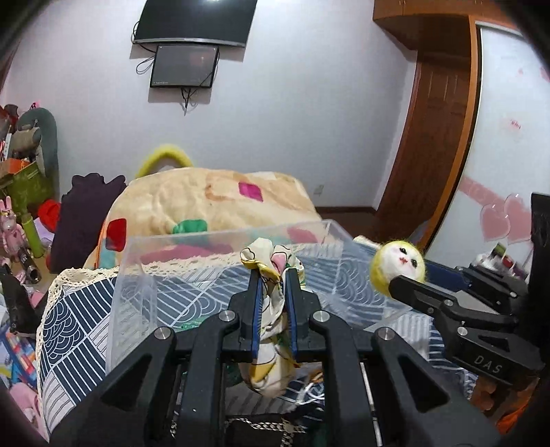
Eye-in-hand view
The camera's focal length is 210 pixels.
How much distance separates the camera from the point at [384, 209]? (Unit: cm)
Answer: 216.2 cm
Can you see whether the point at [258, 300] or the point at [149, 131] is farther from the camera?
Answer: the point at [149, 131]
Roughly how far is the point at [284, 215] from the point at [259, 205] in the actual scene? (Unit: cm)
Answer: 8.5 cm
